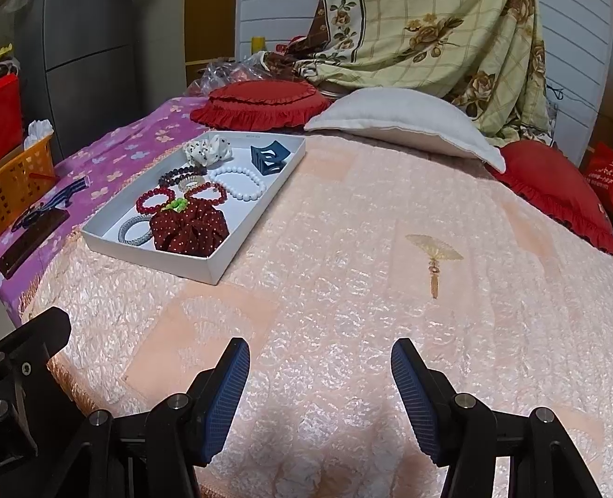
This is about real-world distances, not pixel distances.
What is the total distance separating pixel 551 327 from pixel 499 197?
11.85 inches

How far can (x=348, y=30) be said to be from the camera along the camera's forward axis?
3.015 ft

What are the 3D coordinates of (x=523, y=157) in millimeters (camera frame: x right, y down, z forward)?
(504, -227, 511)

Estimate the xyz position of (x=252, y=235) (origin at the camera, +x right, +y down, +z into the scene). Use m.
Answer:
(-0.062, -0.015, 0.325)

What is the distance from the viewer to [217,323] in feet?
0.765

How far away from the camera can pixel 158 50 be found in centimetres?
127.5

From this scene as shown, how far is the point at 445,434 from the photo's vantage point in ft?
0.188

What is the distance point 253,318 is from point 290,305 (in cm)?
3.5

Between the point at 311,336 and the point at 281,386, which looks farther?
the point at 311,336

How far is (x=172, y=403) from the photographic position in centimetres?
6.9

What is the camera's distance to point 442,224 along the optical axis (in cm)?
36.7

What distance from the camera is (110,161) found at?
52.5 cm

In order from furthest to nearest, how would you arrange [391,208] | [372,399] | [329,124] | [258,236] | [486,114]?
[486,114] → [329,124] → [391,208] → [258,236] → [372,399]

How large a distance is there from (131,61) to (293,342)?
5.577 feet

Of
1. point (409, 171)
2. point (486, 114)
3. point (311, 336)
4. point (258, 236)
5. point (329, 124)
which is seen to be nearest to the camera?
point (311, 336)

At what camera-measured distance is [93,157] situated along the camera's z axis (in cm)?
54.9

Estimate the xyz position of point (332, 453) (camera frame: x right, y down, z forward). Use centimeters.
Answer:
(1.7, 13.6, 15.6)

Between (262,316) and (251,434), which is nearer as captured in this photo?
(251,434)

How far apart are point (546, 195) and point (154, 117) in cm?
106.0

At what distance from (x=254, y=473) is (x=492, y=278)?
1.039 ft

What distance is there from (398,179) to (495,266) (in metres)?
0.220

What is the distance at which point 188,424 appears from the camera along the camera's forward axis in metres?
0.064

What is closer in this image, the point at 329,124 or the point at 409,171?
the point at 409,171
